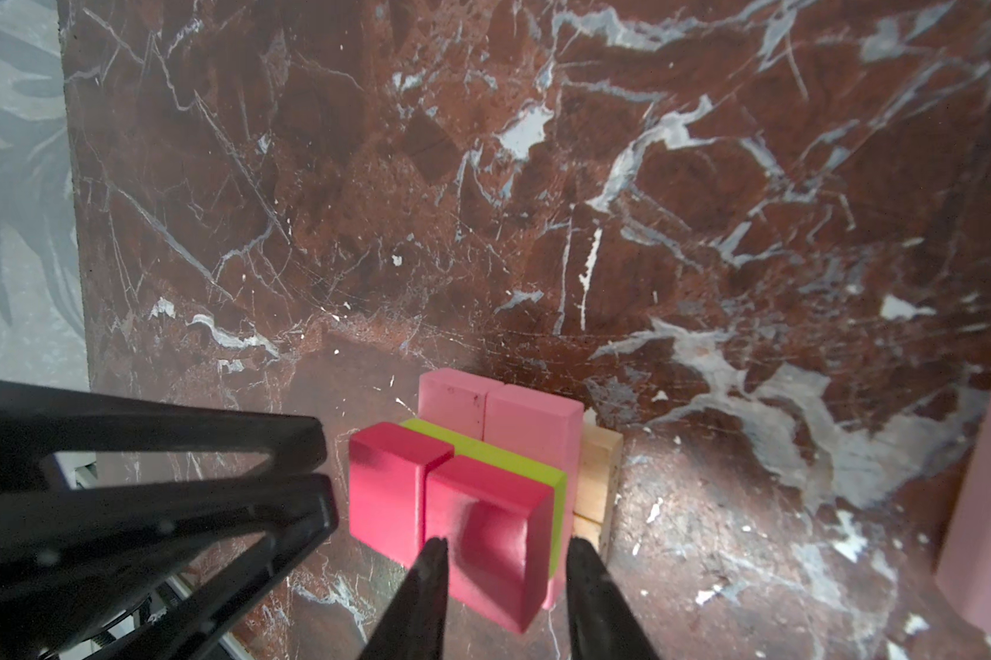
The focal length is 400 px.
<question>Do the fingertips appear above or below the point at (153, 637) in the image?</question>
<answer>above</answer>
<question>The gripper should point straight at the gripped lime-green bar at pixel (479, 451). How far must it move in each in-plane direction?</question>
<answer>0.6 centimetres to the left / 0.2 centimetres up</answer>
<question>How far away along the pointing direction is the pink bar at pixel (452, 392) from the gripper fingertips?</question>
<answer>approximately 5.1 centimetres</answer>
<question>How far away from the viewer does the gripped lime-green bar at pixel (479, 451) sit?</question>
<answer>approximately 12.2 centimetres</answer>
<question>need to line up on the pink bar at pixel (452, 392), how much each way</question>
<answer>1.6 centimetres to the left / 0.9 centimetres up</answer>
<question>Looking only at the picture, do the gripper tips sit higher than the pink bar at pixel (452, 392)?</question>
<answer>no</answer>
